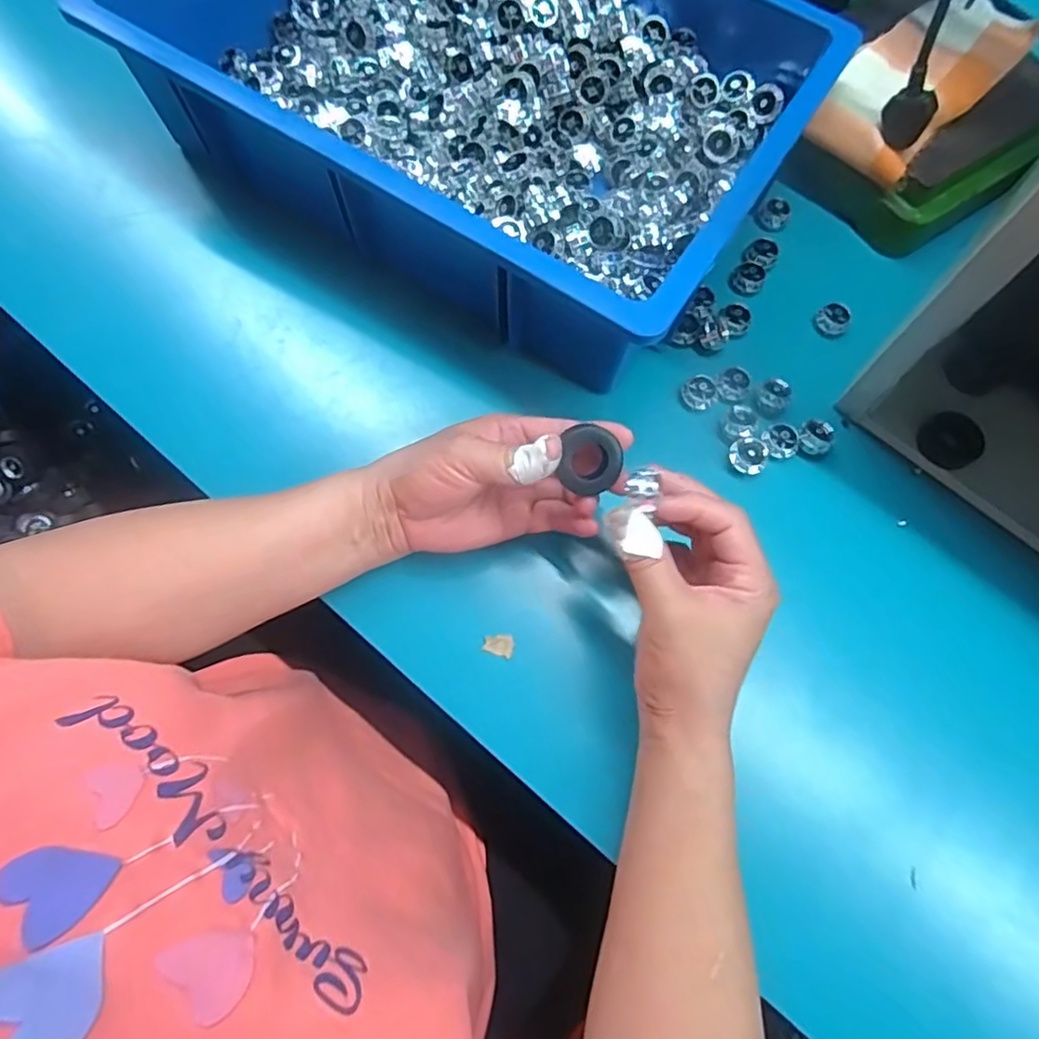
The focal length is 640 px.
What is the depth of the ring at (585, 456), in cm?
35.5
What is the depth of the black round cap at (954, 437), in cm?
43.5
